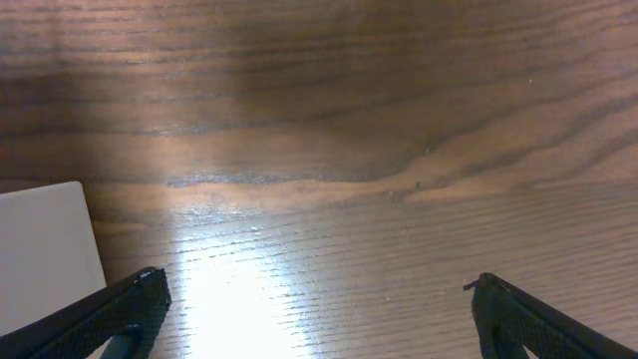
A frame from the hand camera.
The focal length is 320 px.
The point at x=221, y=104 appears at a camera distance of 6.5 inches.
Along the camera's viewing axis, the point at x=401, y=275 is 7.3 inches out.
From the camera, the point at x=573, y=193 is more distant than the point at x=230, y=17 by 1.1 inches.
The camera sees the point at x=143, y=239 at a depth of 6.7 inches.
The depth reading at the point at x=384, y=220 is 7.1 inches.
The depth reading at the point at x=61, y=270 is 6.5 inches.
